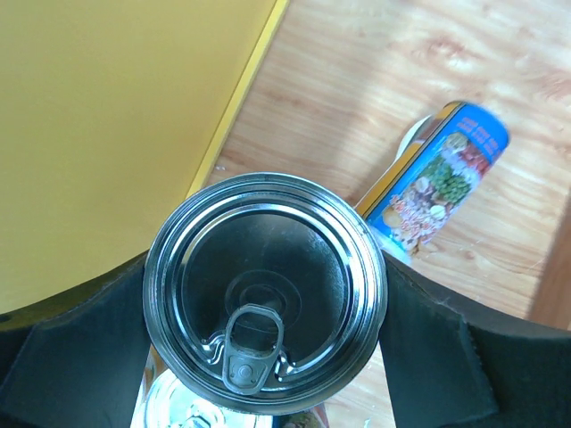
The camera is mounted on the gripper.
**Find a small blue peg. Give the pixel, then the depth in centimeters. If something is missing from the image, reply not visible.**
not visible

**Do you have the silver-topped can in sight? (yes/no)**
yes

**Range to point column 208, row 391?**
~11.6 centimeters

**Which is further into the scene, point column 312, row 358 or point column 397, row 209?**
point column 397, row 209

